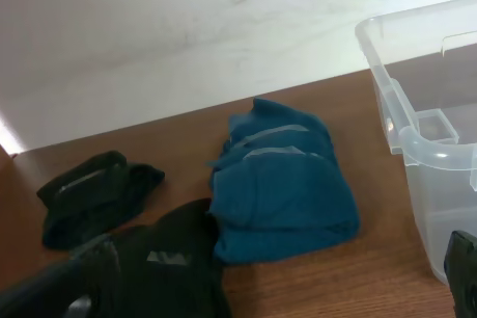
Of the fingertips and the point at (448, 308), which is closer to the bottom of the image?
The point at (448, 308) is nearer the bottom of the image than the fingertips.
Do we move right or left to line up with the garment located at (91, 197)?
Left, I think.
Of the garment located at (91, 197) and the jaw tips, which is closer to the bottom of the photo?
The jaw tips are nearer the bottom of the photo than the garment located at (91, 197).
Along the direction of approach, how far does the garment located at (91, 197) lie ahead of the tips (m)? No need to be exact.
Approx. 0.24 m.
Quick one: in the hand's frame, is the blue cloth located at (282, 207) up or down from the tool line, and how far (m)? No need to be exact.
Move 0.10 m down.
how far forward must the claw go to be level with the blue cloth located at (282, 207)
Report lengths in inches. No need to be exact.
6 in ahead.
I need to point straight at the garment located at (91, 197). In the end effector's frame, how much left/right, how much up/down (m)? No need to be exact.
It's 0.23 m left and 0.17 m down.
